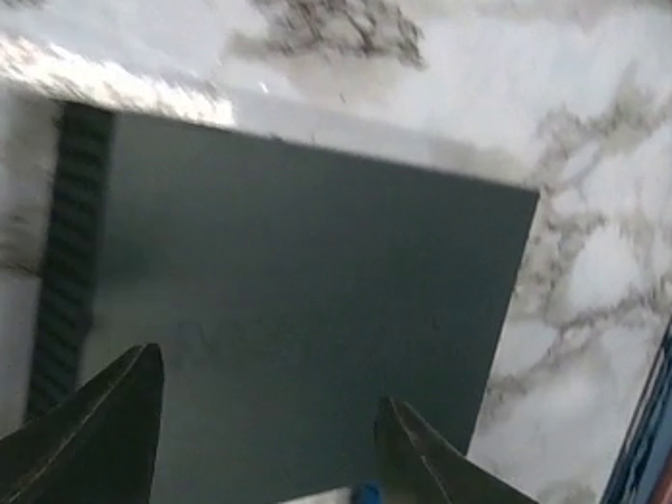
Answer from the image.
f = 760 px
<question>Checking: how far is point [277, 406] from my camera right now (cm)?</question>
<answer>Estimated at 19.8 centimetres.</answer>
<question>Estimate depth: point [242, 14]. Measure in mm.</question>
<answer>Depth: 191 millimetres.</answer>
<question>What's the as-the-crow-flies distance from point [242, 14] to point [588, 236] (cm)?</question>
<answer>It's about 21.1 centimetres.</answer>
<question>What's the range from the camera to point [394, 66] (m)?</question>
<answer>Its depth is about 0.232 metres.</answer>
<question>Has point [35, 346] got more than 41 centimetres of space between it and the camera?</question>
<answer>no</answer>
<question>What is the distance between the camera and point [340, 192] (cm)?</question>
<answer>Depth: 19.4 centimetres.</answer>
